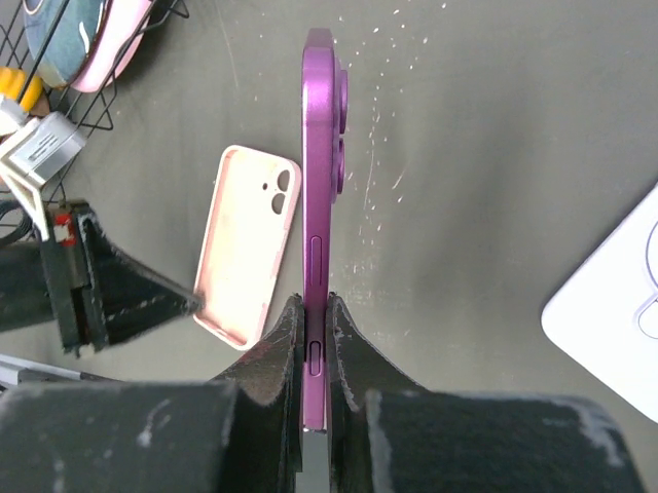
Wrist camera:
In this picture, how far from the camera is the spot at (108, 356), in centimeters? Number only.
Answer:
44.1
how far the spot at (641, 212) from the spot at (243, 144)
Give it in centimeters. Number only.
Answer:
26.4
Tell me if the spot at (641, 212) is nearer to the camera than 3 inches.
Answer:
No
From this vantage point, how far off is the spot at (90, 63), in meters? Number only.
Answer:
0.361
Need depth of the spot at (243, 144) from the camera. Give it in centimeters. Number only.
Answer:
32.4
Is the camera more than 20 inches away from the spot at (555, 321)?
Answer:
No
